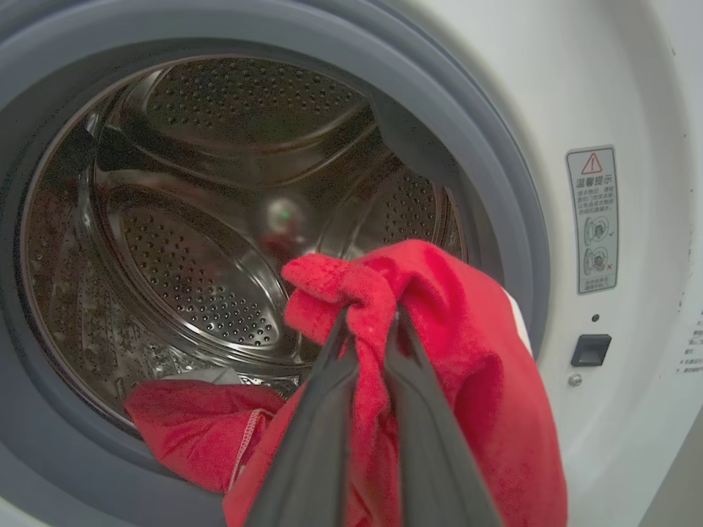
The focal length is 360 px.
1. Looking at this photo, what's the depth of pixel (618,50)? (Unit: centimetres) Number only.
13.3
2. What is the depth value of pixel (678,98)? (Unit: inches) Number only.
5.4
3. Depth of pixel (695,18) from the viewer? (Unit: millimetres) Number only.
129
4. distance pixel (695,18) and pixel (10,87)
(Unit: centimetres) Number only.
27.6
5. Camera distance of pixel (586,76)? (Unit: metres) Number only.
0.142
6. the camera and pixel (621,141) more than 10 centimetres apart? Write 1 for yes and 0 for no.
1
